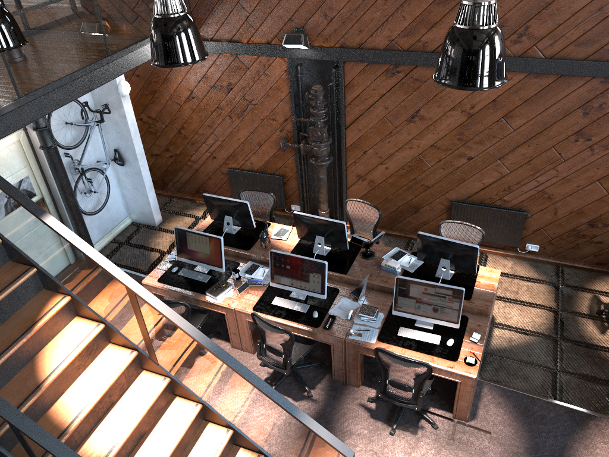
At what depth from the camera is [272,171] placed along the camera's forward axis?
8605 mm

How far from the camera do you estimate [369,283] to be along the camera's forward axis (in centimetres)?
624

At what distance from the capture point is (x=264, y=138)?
27.2 ft

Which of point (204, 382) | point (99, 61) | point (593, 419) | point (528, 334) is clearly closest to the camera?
point (204, 382)

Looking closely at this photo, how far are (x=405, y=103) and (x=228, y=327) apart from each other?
3.74 meters

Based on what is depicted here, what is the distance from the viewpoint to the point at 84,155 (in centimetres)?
768

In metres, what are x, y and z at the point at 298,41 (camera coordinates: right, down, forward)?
(-0.08, -2.45, 6.94)

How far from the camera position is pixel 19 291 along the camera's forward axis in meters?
4.08

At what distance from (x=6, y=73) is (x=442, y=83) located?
4.19 meters

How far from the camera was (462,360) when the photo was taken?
17.4ft

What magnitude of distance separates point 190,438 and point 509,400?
3474mm

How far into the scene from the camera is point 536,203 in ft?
23.6

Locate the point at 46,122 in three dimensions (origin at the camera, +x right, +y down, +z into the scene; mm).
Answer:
(-3314, -1365, 6779)

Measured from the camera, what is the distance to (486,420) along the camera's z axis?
557 centimetres

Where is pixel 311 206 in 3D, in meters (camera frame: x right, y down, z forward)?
(0.11, -0.37, 8.87)

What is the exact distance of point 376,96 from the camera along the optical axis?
283 inches

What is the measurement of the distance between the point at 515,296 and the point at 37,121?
663 centimetres

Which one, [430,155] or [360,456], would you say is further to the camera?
[430,155]

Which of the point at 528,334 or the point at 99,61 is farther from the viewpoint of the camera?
the point at 528,334

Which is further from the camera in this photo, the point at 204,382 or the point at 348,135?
the point at 348,135

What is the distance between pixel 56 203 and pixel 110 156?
118 centimetres

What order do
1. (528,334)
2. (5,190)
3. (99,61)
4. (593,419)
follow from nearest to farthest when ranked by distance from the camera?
(5,190), (593,419), (99,61), (528,334)

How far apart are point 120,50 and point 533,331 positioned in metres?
6.13
